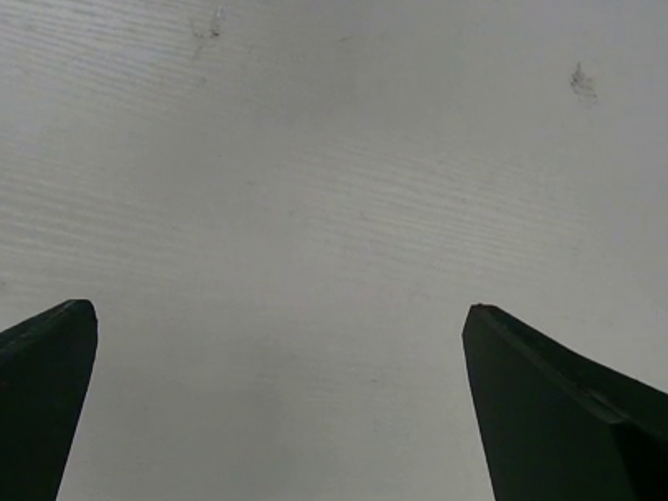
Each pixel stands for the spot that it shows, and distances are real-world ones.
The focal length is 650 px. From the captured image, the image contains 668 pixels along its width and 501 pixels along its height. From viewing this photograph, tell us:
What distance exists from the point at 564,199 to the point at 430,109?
9.2cm

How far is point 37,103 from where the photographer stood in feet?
0.842

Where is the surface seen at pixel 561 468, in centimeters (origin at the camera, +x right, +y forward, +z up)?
(3.3, 9.6, -3.2)

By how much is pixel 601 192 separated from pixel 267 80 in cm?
19.2

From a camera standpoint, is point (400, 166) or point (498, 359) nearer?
point (498, 359)

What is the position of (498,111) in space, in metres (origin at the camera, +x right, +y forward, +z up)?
(0.082, 0.328, 0.070)

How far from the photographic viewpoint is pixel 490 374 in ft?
0.431

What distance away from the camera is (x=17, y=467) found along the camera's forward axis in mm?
108

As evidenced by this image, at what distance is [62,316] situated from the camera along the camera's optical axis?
130mm

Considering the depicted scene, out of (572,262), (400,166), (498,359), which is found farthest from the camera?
(572,262)

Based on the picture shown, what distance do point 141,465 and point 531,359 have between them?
0.767 ft

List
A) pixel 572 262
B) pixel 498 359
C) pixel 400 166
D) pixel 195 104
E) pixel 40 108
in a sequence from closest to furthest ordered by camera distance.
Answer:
pixel 498 359, pixel 40 108, pixel 195 104, pixel 400 166, pixel 572 262

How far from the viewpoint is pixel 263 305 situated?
11.82 inches

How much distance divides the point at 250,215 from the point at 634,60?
0.224 m

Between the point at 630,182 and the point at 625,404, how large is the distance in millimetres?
305

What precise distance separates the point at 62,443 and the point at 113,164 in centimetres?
16.5

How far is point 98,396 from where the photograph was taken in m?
0.281

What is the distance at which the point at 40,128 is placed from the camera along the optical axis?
0.258 meters

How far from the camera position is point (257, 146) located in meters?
0.289

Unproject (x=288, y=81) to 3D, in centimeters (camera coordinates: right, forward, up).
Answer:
(-2.1, 29.0, 7.6)

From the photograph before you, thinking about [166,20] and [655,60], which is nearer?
[166,20]

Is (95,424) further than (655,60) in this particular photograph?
No

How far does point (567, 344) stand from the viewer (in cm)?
36.2
